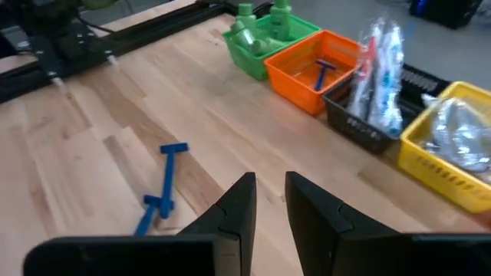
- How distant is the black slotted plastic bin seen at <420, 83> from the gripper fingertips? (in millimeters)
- 370 millimeters away.
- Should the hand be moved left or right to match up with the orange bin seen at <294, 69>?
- Should be right.
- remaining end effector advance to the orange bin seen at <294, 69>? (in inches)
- About 14.3 inches along the axis.
